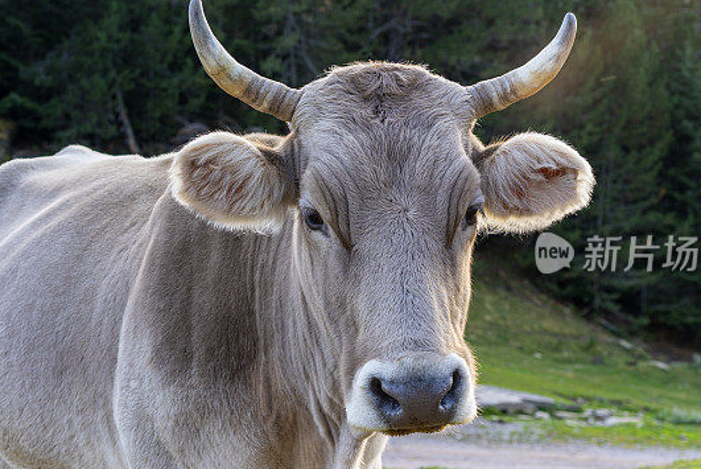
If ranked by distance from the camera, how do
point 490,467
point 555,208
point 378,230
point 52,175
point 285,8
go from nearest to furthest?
point 378,230, point 555,208, point 52,175, point 490,467, point 285,8

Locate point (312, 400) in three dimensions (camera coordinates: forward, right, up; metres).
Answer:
(3.90, -0.15, -0.65)

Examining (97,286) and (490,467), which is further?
(490,467)

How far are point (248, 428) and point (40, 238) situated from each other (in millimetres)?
2058

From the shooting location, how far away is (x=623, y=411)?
2349cm

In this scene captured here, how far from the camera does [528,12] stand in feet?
124

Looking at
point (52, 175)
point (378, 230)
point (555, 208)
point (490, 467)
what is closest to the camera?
point (378, 230)

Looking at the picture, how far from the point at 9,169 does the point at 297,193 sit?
12.5ft

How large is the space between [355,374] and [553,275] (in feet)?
122

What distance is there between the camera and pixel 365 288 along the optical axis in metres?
3.26

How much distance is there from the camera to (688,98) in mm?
43690

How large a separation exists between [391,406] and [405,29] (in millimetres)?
35442

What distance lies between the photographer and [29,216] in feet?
19.6

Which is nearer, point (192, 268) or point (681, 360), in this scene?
point (192, 268)

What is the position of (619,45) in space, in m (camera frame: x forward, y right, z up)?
(40.81, 10.81, 7.58)

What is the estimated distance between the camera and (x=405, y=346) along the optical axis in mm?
3064

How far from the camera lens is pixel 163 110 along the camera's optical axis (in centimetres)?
3476

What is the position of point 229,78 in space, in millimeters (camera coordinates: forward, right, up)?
(3585, -438, 562)

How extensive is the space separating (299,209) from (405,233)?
0.52 metres

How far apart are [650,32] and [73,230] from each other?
1785 inches

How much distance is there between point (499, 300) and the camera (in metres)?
36.3

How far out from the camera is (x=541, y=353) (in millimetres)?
31567

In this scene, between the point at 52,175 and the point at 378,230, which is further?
the point at 52,175
